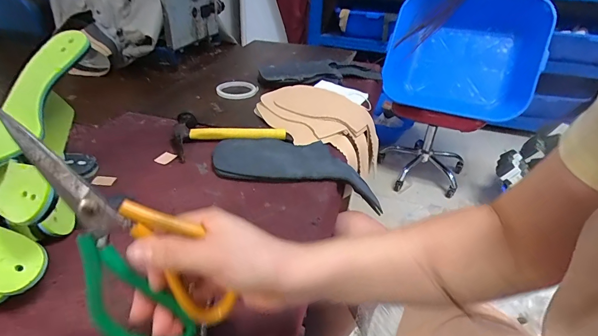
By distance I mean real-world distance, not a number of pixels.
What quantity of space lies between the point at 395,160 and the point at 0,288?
1.721 metres

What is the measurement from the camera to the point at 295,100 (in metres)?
0.721

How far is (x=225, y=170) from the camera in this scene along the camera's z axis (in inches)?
20.43

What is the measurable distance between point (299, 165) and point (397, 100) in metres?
1.144

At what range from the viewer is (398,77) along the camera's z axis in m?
1.546

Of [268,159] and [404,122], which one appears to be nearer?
[268,159]

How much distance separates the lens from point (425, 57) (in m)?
1.576

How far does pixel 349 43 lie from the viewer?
1.933 metres

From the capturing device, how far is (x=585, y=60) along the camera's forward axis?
194.9 centimetres

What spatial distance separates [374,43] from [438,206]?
1.008 meters

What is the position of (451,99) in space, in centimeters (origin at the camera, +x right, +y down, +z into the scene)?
(69.3, -30.9, 154.0)

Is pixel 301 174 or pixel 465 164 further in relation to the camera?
pixel 465 164

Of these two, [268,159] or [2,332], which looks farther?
[268,159]

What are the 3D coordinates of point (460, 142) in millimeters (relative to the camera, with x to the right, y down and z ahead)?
(844, -132, 1777)

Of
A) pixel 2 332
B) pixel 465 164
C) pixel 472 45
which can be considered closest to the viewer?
pixel 2 332

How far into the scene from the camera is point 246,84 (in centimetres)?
84.9

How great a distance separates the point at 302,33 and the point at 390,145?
989 mm

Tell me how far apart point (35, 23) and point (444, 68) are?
1.535m

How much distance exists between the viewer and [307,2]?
7.116ft

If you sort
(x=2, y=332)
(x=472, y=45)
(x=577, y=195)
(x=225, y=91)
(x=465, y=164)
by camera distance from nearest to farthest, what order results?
(x=577, y=195)
(x=2, y=332)
(x=225, y=91)
(x=472, y=45)
(x=465, y=164)

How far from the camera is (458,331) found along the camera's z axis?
14.50 inches

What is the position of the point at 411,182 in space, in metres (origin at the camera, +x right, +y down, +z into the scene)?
(0.548, 0.071, 1.659)

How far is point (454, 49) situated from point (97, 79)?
145.0 centimetres
